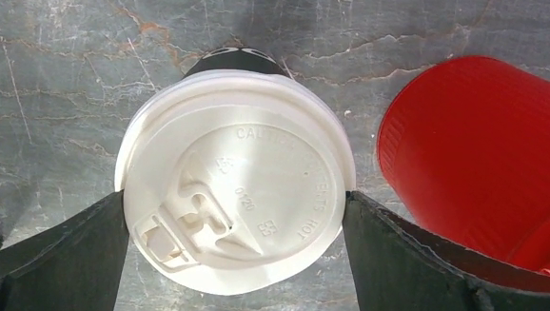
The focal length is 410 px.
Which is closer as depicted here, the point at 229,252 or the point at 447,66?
the point at 229,252

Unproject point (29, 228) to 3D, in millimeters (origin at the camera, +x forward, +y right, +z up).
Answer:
(274, -173, -52)

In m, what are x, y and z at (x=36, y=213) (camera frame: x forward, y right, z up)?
(0.270, -0.164, -0.040)

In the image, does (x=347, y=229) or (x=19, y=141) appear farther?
(x=19, y=141)

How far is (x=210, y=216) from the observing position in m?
0.147

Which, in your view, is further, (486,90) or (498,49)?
(498,49)

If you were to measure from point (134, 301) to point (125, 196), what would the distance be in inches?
8.33

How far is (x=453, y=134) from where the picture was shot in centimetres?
21.1

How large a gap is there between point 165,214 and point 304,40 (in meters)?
0.143

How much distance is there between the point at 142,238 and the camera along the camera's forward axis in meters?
0.146

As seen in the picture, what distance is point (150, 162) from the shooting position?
0.135 metres

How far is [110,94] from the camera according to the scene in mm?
240

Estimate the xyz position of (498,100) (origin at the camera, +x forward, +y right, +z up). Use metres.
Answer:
(0.208, 0.107, 0.027)

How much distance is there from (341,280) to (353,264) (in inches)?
8.09

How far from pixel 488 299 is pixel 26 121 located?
0.848ft

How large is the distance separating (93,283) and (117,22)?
163mm

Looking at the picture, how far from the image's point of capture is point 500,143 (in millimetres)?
186

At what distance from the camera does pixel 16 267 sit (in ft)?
0.249

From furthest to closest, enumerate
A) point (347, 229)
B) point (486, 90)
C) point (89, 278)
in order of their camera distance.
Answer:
point (486, 90), point (347, 229), point (89, 278)

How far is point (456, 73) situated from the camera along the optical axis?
0.244 metres

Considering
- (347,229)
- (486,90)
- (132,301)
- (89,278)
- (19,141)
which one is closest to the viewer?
(89,278)

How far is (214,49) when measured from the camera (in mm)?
236

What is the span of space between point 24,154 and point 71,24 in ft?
0.301
